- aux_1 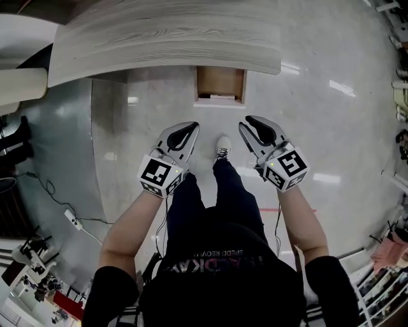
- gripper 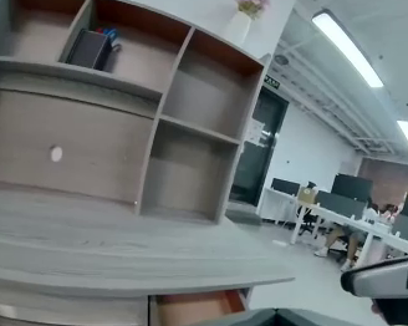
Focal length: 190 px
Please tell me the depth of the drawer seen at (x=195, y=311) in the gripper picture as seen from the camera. The z-distance from the camera to the drawer seen at (x=195, y=311) in the gripper picture is 20.7 cm.
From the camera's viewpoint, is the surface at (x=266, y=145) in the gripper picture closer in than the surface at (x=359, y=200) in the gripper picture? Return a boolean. false
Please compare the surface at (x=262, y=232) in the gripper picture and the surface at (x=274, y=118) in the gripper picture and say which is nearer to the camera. Of the surface at (x=262, y=232) in the gripper picture and the surface at (x=274, y=118) in the gripper picture, the camera is closer to the surface at (x=262, y=232) in the gripper picture.
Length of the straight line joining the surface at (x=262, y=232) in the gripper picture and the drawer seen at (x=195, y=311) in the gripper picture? The straight-line distance between the surface at (x=262, y=232) in the gripper picture and the drawer seen at (x=195, y=311) in the gripper picture is 191.6 cm.
